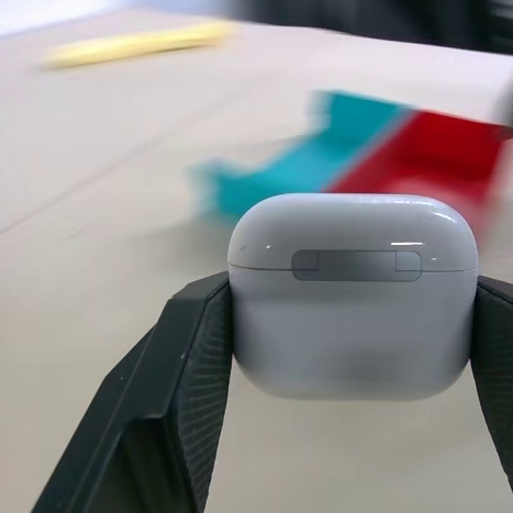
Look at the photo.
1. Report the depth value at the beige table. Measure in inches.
10.1 inches
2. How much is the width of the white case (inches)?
1.9 inches
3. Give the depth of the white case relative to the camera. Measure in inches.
3.4 inches
